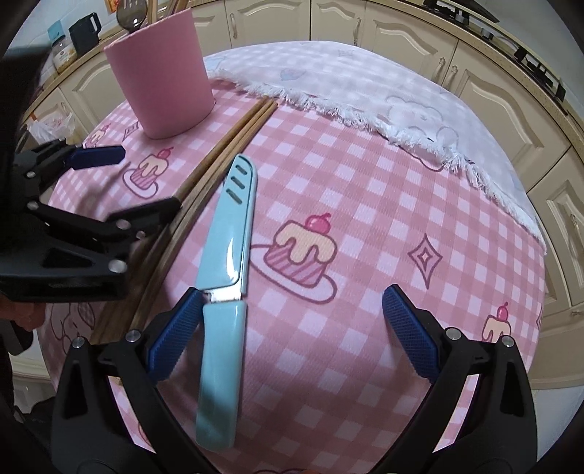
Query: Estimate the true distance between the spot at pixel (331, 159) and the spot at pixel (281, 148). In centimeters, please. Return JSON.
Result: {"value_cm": 3.8}
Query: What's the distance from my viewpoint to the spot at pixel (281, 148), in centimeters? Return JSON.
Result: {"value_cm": 16.2}
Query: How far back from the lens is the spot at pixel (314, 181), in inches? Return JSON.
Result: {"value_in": 5.9}
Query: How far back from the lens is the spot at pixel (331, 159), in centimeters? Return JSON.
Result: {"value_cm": 15.7}
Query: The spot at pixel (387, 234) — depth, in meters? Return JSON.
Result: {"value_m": 0.131}
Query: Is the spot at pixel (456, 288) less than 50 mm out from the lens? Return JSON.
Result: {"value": false}
